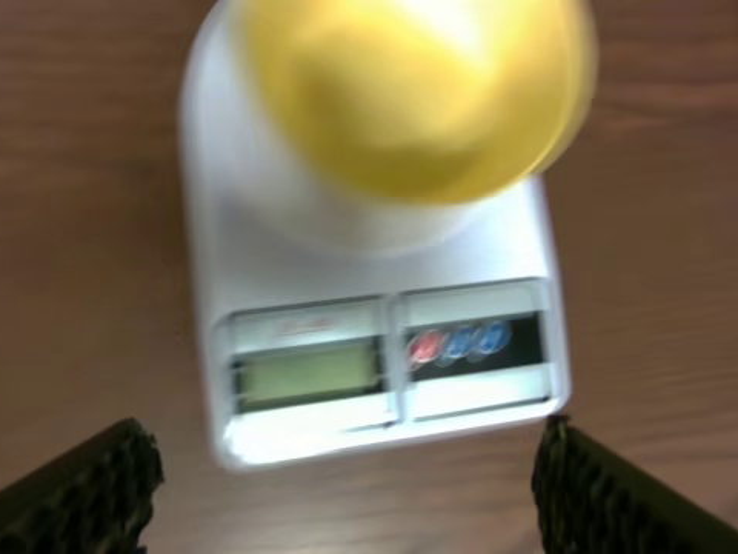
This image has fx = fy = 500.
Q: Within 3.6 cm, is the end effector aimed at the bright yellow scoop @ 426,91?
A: Nope
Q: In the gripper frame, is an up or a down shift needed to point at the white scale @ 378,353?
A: For pointing at the white scale @ 378,353, the required vertical shift in gripper coordinates is down.
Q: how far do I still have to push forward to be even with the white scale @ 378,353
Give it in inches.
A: 4.1 in or so.
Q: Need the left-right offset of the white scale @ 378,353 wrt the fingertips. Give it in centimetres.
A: Maybe 1.3 cm to the right.
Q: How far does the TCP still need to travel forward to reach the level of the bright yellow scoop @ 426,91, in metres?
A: 0.146 m forward.
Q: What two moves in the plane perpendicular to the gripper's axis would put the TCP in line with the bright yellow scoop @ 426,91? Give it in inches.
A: Shift 1.2 in to the right and 2.0 in up.
